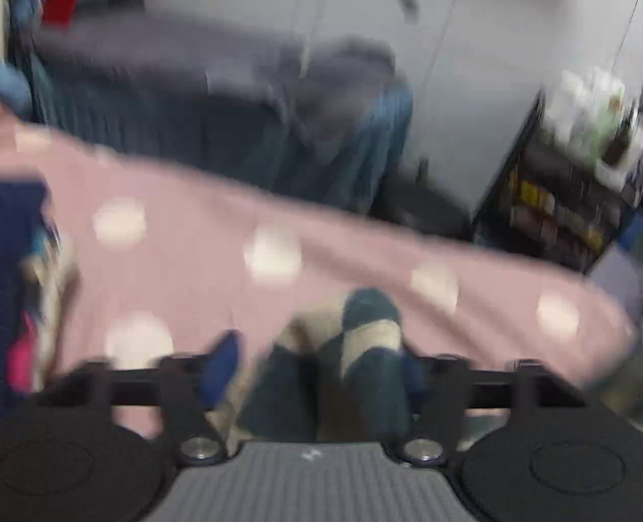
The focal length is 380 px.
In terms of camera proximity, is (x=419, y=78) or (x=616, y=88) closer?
(x=616, y=88)

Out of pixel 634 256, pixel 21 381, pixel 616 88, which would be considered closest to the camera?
pixel 21 381

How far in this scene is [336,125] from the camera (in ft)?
2.624

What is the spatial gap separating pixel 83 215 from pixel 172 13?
154.7 cm

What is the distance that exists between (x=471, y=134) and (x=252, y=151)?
2.735ft

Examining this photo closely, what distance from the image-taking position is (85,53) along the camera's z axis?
2.978 feet

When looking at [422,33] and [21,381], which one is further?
[422,33]

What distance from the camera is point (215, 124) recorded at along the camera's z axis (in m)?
0.847

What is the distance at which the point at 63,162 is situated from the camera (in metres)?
0.471

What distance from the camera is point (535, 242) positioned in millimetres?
846

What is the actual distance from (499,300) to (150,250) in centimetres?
43.8

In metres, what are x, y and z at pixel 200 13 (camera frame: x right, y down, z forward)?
(-0.557, -1.148, 1.427)

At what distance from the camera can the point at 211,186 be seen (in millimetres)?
515

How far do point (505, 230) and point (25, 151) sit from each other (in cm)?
104.4

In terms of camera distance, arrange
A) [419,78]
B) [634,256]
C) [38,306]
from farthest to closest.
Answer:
[634,256]
[419,78]
[38,306]

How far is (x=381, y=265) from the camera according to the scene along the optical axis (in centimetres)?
45.9

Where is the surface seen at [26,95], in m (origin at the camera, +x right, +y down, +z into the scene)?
(-0.628, -0.347, 0.570)

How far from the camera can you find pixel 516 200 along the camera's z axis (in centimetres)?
84.1

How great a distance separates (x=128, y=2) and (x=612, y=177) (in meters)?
2.093

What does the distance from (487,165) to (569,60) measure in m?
0.509

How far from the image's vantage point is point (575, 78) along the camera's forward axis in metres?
0.920

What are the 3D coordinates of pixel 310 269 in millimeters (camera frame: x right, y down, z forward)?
(-13, 10, 446)

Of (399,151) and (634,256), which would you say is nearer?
(399,151)
